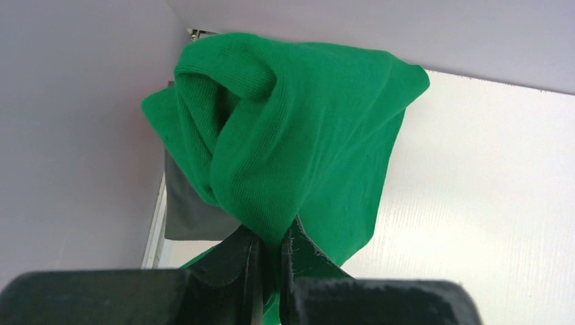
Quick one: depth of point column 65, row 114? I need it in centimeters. Approximately 27.6 cm.
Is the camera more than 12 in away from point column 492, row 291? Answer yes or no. Yes.
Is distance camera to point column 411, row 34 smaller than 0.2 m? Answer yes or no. No.
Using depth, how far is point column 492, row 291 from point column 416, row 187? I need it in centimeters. It's about 17.6 cm.
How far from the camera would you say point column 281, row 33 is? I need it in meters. Point column 281, row 33 sits about 0.424 m away.
